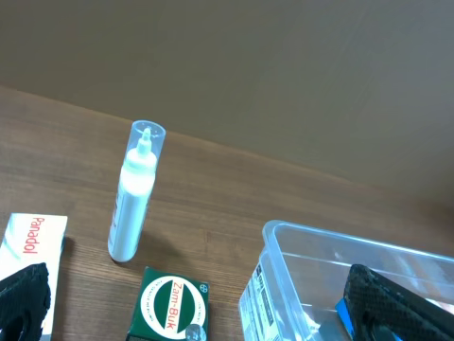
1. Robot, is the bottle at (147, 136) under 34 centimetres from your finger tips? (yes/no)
yes
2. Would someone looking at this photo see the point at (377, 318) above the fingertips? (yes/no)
no
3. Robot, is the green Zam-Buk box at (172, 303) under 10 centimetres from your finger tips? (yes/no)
no
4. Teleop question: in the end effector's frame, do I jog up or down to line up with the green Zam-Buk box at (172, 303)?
down
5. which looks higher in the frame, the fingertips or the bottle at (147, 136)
the bottle at (147, 136)
